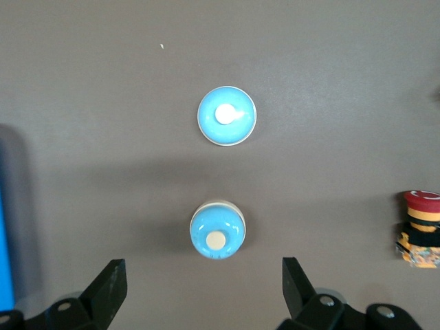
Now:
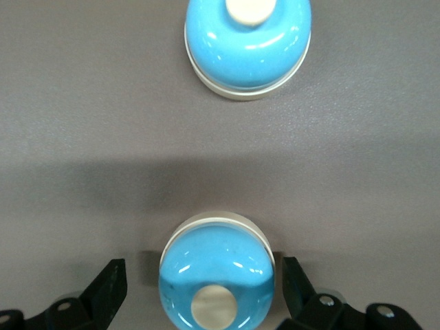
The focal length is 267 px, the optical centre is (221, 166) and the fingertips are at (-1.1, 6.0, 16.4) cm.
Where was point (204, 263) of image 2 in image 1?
[211, 223]
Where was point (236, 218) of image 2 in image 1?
[226, 203]
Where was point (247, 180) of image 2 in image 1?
[231, 184]
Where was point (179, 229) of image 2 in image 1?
[198, 209]
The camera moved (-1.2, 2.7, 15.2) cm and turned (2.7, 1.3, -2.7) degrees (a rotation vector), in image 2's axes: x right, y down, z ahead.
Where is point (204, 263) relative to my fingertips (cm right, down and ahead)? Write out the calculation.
Same point in image 1: (211, 223)
Lens distortion: small
Without the rotation = (211, 223) rotated by (-2.7, -1.3, 2.7) degrees = (202, 236)
Parallax in y = 236 - 263 = -27 px
Pixels from centre = 236 - 166 = 70 px
Depth = (focal length * move down - pixels from centre * move ahead) / parallax = (267 * 2.7 - 70 * 15.2) / (-27) = (720.9 - 1064) / (-27) = -343.1 / (-27) = 12.7 cm
Right of the camera = (x - centre x) * depth / focal length = (204 - 221) * 12.7 / 267 = -0.8 cm
Down from the camera = (y - centre y) * depth / focal length = (263 - 166) * 12.7 / 267 = 4.6 cm
From the fingertips = (right, down, depth) - fingertips = (-0.8, 4.6, 12.7) - (-1.1, 6.0, 16.4) = (0.3, -1.4, -3.7) cm
Between the fingers? maybe
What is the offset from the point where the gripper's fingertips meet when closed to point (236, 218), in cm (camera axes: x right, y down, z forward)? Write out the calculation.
Same point in image 1: (226, 203)
Lens distortion: small
Without the rotation = (226, 203) rotated by (-2.7, -1.3, 2.7) degrees = (218, 216)
Parallax in x = 218 - 236 = -18 px
Pixels from centre = 218 - 221 = -3 px
Depth = (focal length * move right - pixels from centre * move ahead) / parallax = (267 * (-1.2) - (-3) * 15.2) / (-18) = (-320.4 - (-45.6)) / (-18) = -274.8 / (-18) = 15.3 cm
Right of the camera = (x - centre x) * depth / focal length = (236 - 221) * 15.3 / 267 = 0.9 cm
Down from the camera = (y - centre y) * depth / focal length = (218 - 166) * 15.3 / 267 = 3.0 cm
From the fingertips = (right, down, depth) - fingertips = (0.9, 3.0, 15.3) - (-1.1, 6.0, 16.4) = (2.0, -3.0, -1.1) cm
Between the fingers? no
